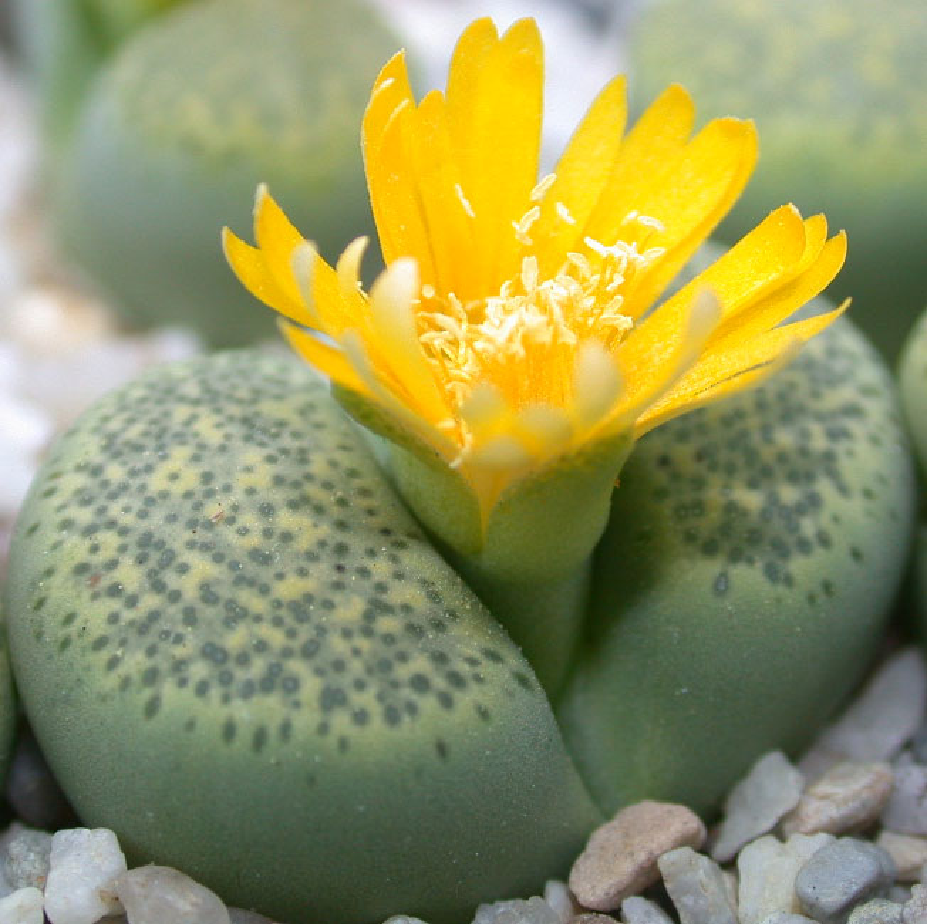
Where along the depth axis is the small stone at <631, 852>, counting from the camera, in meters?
0.079 metres.

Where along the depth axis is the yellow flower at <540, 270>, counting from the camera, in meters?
0.081 metres.

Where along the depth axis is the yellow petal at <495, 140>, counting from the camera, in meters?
0.079 metres.

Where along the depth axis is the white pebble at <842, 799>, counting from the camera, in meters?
0.081 metres.

